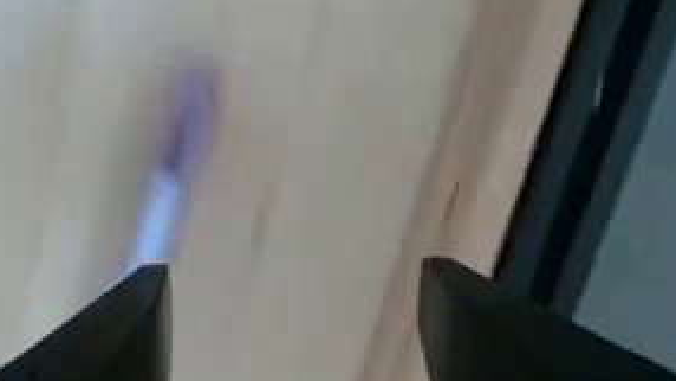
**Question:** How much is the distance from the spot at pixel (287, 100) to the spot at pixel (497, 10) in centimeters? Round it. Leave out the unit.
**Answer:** 5

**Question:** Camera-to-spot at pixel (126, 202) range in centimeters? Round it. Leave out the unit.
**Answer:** 16

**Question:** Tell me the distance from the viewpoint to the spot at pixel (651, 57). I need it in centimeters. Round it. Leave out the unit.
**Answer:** 17

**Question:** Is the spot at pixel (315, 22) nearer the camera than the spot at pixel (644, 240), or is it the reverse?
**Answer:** spot at pixel (315, 22)

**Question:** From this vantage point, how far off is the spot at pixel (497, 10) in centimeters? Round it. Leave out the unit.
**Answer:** 16

